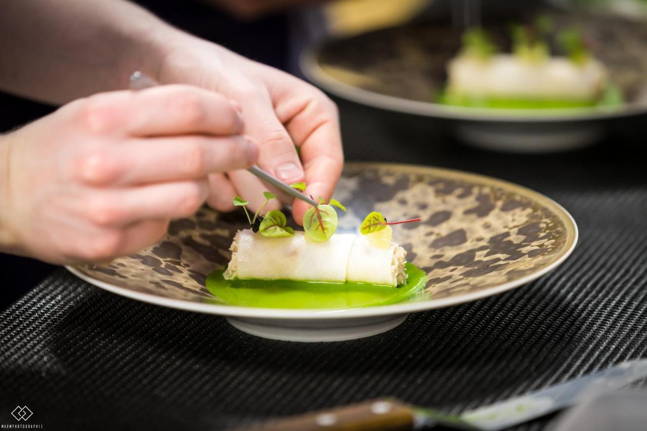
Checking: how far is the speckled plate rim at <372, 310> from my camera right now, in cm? 55.2 centimeters
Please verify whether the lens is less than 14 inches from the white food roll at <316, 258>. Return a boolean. false
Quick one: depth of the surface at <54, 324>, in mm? 624 millimeters
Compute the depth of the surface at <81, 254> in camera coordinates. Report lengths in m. 0.542 meters
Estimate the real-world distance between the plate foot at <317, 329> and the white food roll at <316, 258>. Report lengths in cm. 7.1 centimeters
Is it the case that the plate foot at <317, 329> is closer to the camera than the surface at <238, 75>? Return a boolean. true
